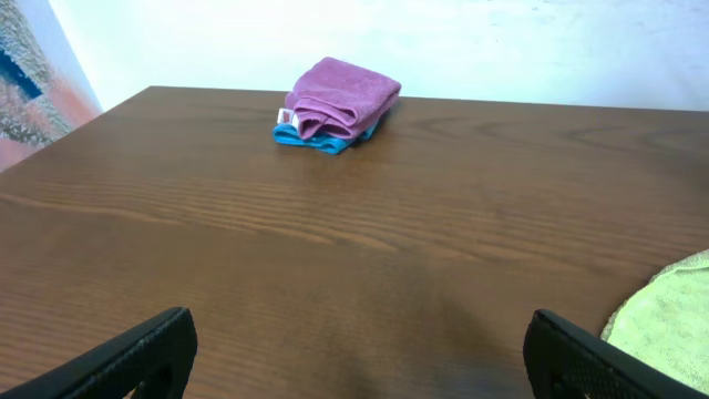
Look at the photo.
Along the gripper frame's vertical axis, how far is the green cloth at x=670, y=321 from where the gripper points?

12 cm down.

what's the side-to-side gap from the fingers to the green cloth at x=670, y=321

23 cm to the right.

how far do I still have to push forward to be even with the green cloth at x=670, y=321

12 cm.

